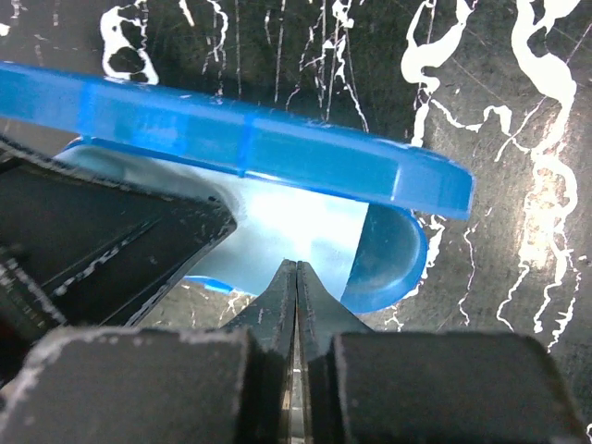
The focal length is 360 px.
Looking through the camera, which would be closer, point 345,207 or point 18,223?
point 18,223

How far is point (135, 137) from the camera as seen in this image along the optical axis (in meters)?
0.108

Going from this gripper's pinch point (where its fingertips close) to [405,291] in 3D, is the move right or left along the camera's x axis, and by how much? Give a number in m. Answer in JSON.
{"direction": "right", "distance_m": 0.047}

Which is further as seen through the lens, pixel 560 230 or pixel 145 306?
pixel 560 230

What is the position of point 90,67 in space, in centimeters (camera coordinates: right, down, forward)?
(-9.6, -7.3, 16.4)

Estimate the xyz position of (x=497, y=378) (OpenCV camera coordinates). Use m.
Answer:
(0.017, 0.013, 0.031)

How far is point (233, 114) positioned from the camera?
0.102 meters

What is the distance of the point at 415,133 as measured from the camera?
149 mm

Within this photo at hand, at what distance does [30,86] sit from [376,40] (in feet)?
0.393

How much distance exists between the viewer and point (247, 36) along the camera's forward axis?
0.488 ft

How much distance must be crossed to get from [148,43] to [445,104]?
12.8cm

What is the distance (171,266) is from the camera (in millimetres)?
133

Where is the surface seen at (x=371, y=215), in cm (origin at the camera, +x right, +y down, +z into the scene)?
(3.1, -0.5, 15.7)

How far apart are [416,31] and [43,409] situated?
0.155m

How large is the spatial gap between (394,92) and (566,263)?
10.4 cm

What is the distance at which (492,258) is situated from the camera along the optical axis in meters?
0.159

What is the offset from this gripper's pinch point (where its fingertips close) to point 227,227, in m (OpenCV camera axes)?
(-0.029, -0.019, 0.004)

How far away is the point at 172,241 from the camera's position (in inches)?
5.32

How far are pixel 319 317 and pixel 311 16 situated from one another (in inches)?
4.67

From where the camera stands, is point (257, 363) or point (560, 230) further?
point (560, 230)

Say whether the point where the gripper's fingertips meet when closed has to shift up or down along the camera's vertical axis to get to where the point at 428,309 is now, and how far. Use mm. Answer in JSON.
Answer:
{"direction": "down", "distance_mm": 20}

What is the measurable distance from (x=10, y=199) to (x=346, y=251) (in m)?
0.113

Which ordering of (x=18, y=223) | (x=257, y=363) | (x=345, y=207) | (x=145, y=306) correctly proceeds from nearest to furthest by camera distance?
(x=257, y=363) < (x=18, y=223) < (x=145, y=306) < (x=345, y=207)

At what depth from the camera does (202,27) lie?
0.151m

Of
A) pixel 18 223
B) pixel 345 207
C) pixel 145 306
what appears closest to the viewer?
pixel 18 223

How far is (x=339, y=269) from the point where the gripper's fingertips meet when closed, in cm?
1.9

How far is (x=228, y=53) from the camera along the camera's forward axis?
0.152 m
